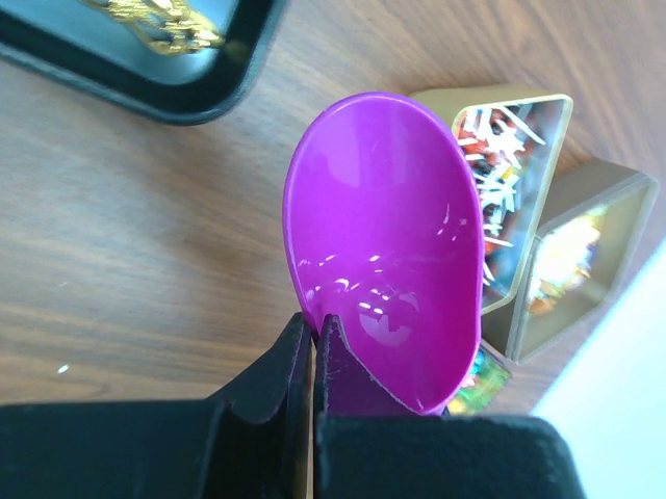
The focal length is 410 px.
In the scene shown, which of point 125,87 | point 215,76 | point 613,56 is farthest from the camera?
point 613,56

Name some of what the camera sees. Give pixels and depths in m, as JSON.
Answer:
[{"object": "purple scoop", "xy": [385, 238], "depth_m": 0.150}]

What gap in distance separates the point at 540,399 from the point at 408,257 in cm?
73.6

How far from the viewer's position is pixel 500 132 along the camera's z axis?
0.313 meters

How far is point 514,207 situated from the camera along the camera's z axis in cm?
36.2

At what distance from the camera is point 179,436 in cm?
3.1

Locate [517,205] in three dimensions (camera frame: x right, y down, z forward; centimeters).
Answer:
(15.9, -4.3, 36.1)

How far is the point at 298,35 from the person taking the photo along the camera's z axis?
224 mm

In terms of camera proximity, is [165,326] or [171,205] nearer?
[171,205]

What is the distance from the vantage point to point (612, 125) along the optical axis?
0.427 metres

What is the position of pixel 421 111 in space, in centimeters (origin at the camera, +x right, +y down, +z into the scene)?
(2.7, -4.6, 13.1)

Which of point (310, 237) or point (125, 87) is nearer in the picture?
point (310, 237)

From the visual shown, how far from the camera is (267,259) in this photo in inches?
11.21

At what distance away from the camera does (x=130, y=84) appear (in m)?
0.185

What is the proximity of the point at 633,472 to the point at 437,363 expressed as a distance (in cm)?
78.5

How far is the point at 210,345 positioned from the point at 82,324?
0.085m

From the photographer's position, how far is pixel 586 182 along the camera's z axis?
0.406 meters

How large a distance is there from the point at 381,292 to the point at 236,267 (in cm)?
14.5
